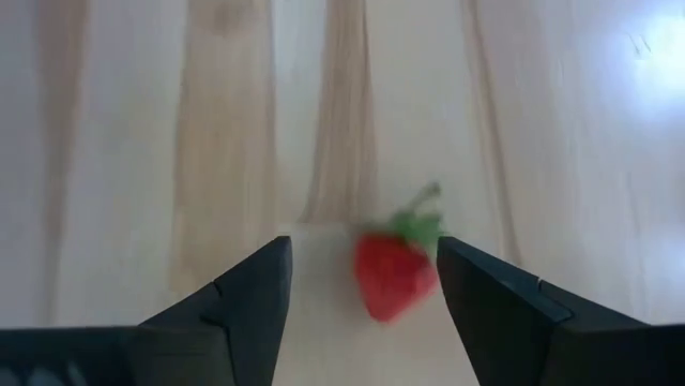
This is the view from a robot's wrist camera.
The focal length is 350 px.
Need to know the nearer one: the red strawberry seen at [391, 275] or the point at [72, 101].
The red strawberry seen at [391, 275].
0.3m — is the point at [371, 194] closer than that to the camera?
Yes.
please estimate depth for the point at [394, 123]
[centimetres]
15.9cm.
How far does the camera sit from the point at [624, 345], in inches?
1.8in.
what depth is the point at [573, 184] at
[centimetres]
15.7cm.
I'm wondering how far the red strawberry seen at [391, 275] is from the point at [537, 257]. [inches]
2.7in.
